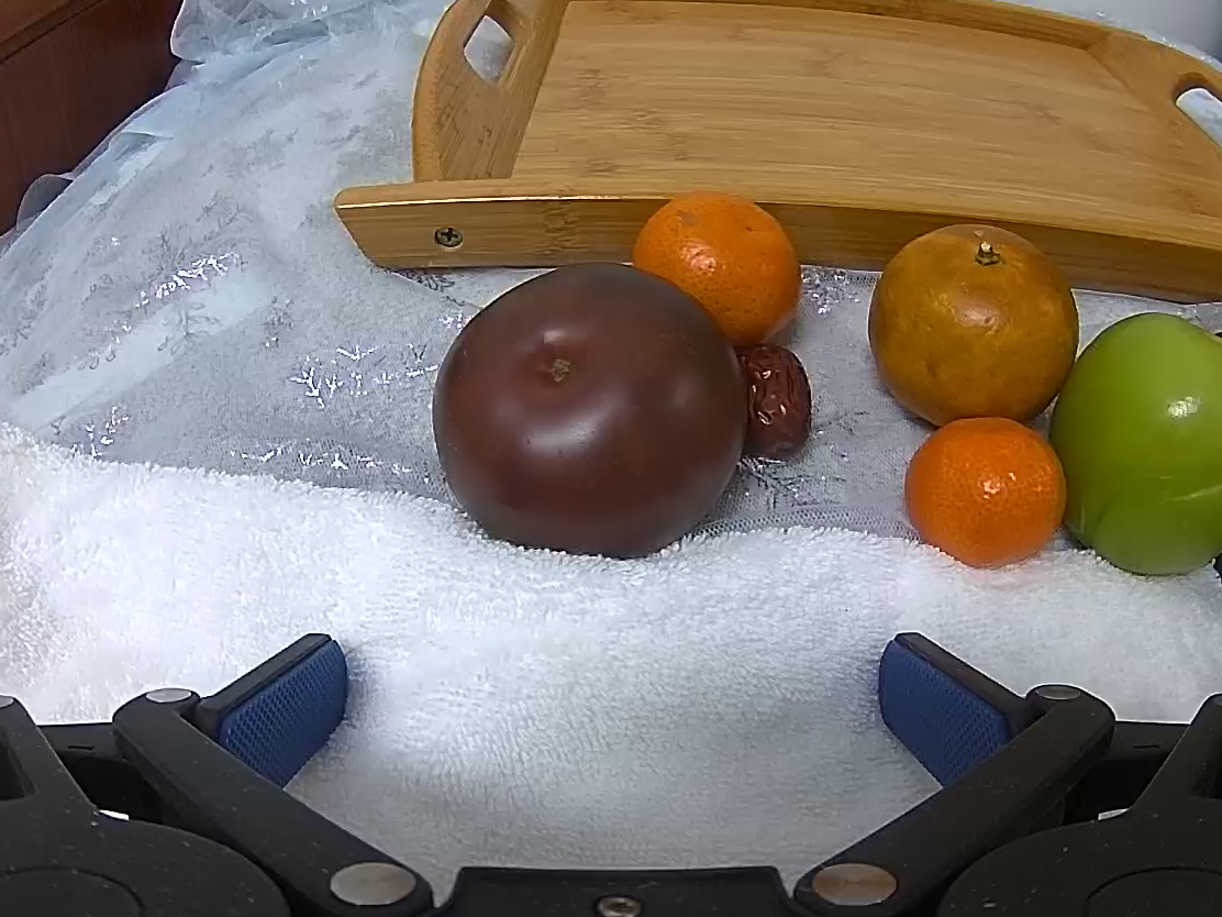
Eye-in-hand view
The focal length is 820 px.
Between the dark brown-purple round fruit at (588, 427) and the tangerine at (985, 492), which one has the shorter length in reality?
[A] the dark brown-purple round fruit
[B] the tangerine
B
Horizontal direction for moving the dark brown-purple round fruit at (588, 427) to the wooden tray at (875, 114)? (left/right)
[A] left
[B] right
B
To reach the tangerine at (985, 492), which is stationary, would the wooden tray at (875, 114) move closer to the camera or farther from the camera?
[A] farther
[B] closer
B
Which way must the dark brown-purple round fruit at (588, 427) move to reach the tangerine at (985, 492), left or right?
[A] right
[B] left
A
When the dark brown-purple round fruit at (588, 427) is the comparison point, does the wooden tray at (875, 114) sit farther from the camera or closer to it?
[A] closer
[B] farther
B
